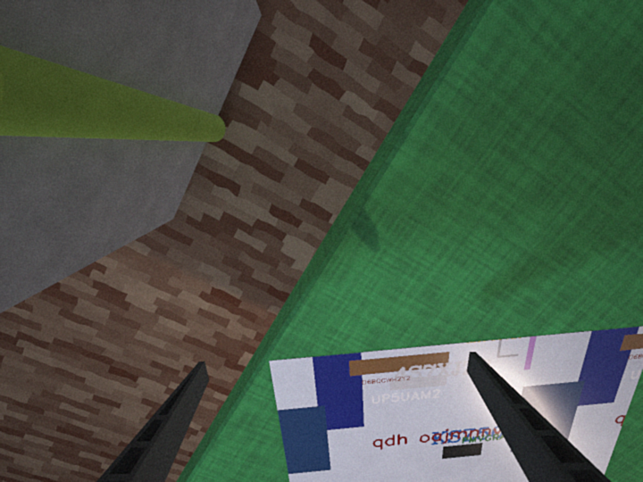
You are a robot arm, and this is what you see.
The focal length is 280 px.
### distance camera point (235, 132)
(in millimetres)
It's roughly 955 mm from the lens.

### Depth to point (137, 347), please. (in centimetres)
121.2 cm, roughly.

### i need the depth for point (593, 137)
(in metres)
Depth: 0.120 m.

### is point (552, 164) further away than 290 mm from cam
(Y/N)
N.

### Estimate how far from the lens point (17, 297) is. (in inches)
Point (17, 297) sits about 18.7 in away.

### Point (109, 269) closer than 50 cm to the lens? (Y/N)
N.

